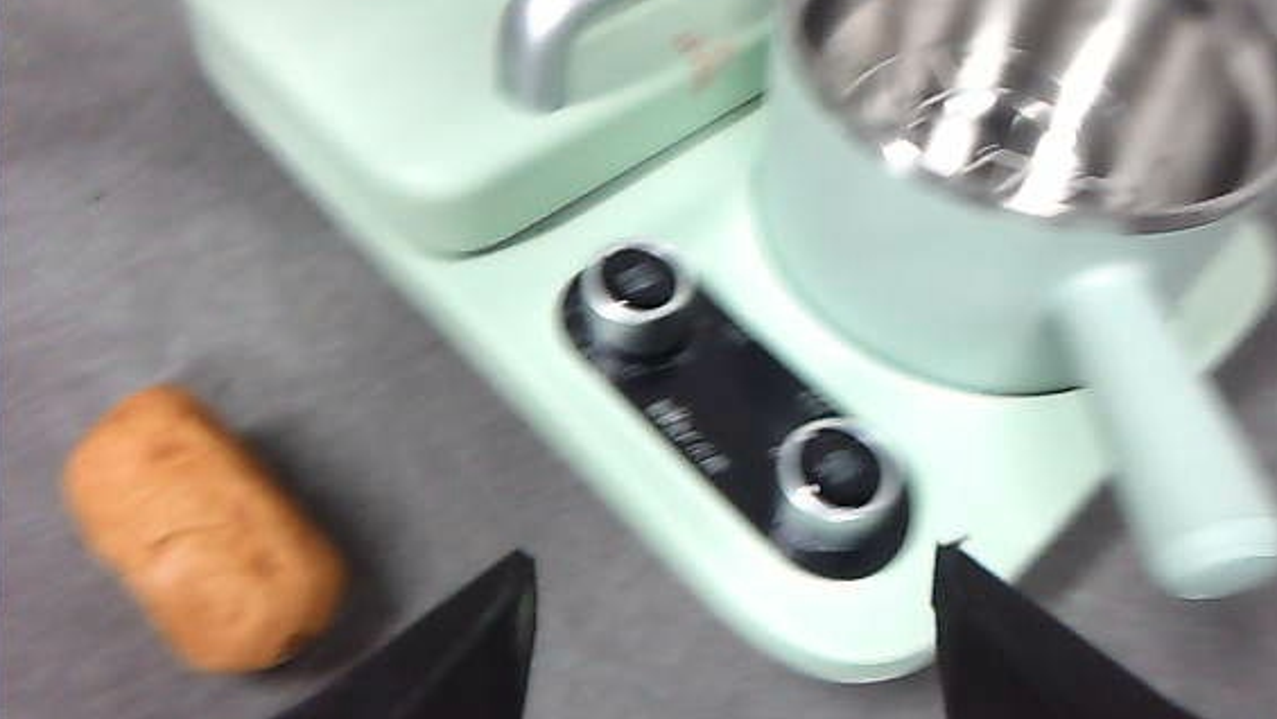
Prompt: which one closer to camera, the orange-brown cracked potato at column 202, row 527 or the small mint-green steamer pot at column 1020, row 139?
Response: The orange-brown cracked potato

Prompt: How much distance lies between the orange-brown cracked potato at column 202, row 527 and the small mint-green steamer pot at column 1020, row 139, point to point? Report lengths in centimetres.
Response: 28.9 centimetres

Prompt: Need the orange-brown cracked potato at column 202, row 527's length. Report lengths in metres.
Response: 0.091 metres

